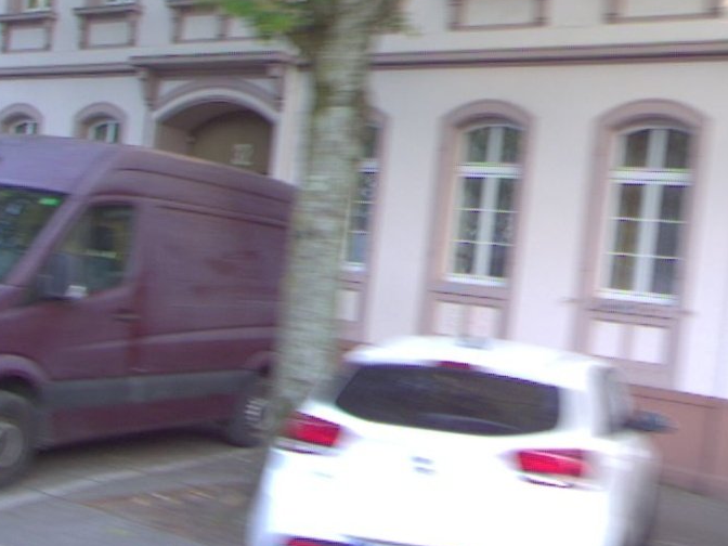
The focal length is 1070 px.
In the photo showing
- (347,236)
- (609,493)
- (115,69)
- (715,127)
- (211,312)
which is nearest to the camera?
(609,493)

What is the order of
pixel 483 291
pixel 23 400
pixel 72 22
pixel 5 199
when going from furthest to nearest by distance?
pixel 72 22 > pixel 483 291 > pixel 5 199 > pixel 23 400

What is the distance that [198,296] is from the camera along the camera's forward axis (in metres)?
9.84

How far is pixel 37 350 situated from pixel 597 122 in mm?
6276

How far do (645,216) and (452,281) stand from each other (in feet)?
8.44

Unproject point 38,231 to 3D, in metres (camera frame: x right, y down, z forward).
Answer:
(-2.60, -0.31, 9.67)

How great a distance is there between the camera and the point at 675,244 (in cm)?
1161

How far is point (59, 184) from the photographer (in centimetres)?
876

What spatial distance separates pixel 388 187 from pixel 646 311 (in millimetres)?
3991

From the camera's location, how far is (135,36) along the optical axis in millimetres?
17476

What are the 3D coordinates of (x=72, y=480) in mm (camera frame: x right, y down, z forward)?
(-2134, 1519, 8619)

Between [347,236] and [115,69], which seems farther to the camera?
[115,69]

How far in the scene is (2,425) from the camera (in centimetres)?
806

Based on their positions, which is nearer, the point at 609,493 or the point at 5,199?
the point at 609,493

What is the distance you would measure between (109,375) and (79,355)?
1.24 ft

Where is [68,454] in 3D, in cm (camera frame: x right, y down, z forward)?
(-245, 151, 982)

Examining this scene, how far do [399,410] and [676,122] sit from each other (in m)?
7.21

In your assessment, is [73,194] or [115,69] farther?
[115,69]

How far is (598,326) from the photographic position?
37.6 feet

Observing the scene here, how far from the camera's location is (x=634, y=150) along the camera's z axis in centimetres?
1218

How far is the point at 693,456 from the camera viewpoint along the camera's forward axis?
1040 centimetres

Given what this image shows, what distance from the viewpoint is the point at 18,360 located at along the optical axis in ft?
26.6

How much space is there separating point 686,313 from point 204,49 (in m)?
8.61
